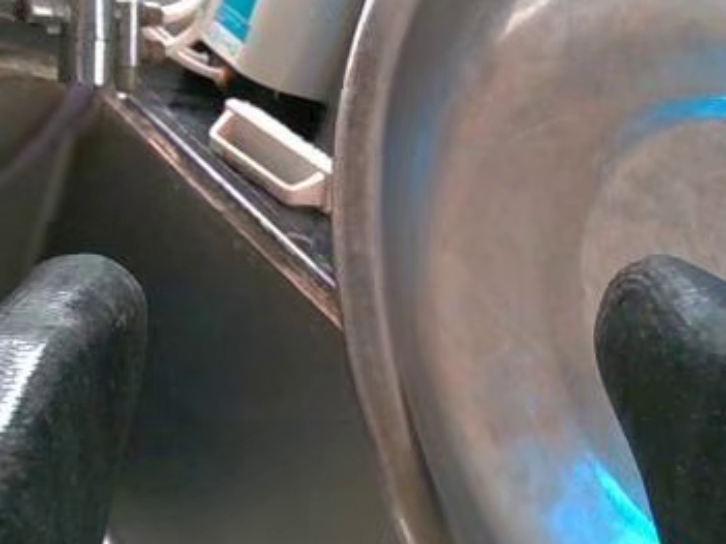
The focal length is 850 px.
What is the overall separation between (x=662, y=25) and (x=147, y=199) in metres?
0.313

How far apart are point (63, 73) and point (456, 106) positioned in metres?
0.228

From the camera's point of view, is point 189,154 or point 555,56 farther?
point 189,154

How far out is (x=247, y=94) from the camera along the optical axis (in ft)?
1.591

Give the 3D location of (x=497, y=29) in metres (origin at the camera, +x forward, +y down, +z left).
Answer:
(0.143, -0.042, -0.023)

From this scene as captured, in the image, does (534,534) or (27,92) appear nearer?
(534,534)

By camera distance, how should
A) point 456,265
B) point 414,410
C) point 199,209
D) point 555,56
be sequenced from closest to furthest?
point 414,410 → point 456,265 → point 555,56 → point 199,209

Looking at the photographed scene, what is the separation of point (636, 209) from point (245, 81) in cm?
36.3

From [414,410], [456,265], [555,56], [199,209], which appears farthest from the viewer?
[199,209]

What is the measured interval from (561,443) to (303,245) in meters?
0.250

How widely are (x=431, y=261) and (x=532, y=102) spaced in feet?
0.134

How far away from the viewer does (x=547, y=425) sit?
0.130m

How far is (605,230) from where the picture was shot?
0.498 feet

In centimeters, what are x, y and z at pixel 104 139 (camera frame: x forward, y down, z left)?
(45.3, -7.6, 14.6)

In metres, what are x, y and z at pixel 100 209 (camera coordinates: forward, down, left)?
(0.456, -0.036, 0.149)

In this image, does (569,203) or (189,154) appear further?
(189,154)

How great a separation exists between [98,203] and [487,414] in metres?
0.378

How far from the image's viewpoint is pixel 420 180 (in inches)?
5.03

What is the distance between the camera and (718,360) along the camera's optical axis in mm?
79

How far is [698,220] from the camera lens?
161 mm

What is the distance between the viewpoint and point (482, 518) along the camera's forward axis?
4.43 inches

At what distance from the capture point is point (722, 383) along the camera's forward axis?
77mm

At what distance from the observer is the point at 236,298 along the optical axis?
1.241ft
